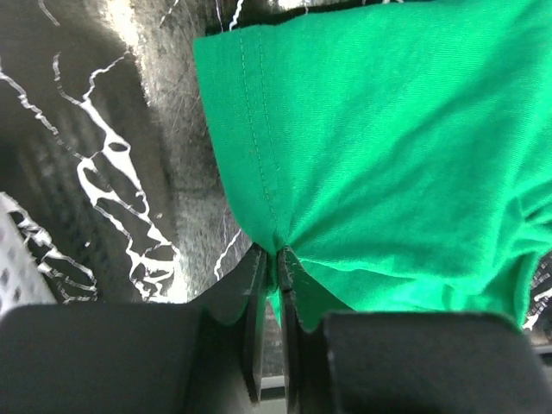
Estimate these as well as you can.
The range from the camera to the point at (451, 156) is 15 centimetres.
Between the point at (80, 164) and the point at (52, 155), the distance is 1 centimetre.
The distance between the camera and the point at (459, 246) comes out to 17 centimetres.
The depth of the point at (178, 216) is 16 centimetres.
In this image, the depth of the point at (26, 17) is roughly 11 centimetres.
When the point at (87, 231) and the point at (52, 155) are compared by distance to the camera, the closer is the point at (52, 155).
